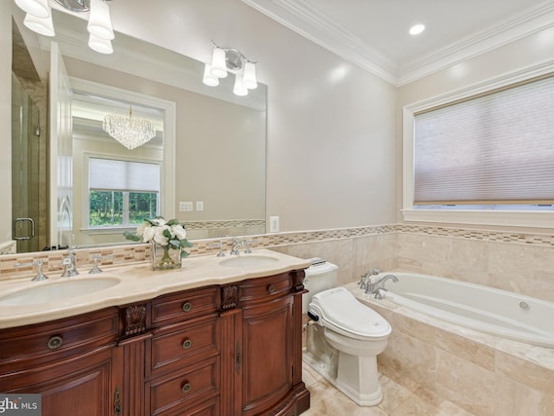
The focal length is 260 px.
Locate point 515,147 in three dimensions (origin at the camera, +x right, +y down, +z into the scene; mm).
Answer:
(2073, -524, 2160)

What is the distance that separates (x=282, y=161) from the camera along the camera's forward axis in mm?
2048

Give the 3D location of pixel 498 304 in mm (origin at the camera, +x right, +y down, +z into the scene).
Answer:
(1909, 827, 2143)

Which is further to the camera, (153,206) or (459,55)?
(459,55)

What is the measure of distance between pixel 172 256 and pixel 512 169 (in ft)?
9.18

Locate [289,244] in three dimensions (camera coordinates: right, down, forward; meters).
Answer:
(0.11, 0.29, 2.07)

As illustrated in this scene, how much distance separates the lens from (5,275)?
3.78ft

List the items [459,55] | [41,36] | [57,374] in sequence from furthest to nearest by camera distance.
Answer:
1. [459,55]
2. [41,36]
3. [57,374]

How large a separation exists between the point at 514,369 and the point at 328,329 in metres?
1.02

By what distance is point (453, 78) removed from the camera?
249 centimetres

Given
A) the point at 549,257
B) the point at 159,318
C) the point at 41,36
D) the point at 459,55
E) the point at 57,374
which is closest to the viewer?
the point at 57,374

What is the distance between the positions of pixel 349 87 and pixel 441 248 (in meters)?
1.89

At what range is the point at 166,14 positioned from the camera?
156 cm

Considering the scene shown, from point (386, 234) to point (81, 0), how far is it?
298cm

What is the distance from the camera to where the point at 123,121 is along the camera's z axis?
57.7 inches

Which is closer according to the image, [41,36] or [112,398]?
[112,398]

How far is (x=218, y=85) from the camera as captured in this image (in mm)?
1799

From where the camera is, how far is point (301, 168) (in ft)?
7.10

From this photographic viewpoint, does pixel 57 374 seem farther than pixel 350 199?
No

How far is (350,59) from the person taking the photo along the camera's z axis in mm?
2476

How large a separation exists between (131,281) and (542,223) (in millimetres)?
2909

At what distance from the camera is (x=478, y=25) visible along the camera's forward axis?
2.16 meters

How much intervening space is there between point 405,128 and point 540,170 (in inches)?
49.2
